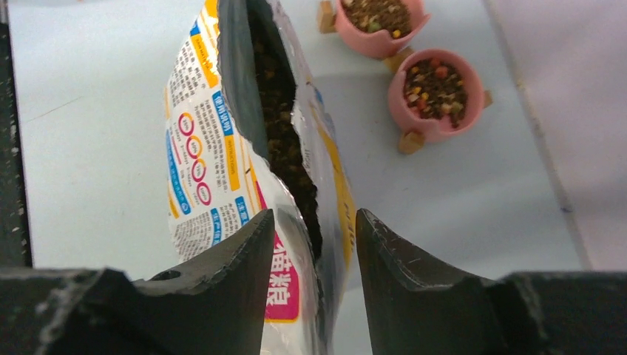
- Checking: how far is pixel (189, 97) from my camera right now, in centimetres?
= 24.1
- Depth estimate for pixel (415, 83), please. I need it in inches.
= 17.6
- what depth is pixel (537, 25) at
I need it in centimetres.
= 48.6
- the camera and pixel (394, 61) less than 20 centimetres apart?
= no
